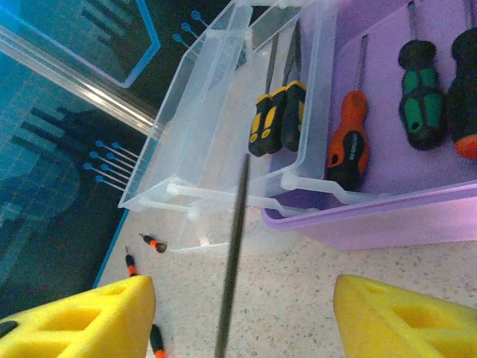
gripper pushed 20cm where it points... still short of the green-handled screwdriver near column 421, row 106? Answer: no
wrist camera: gripper needs up or down to point at the green-handled screwdriver near column 421, row 106? Answer: up
The gripper needs to line up with the green-handled screwdriver near column 421, row 106; what side-to-side move does that take? Roughly is fine. Answer: right: 12cm
Where's the orange-black screwdriver near column 348, row 154 relative to the claw, left or right? Answer: right
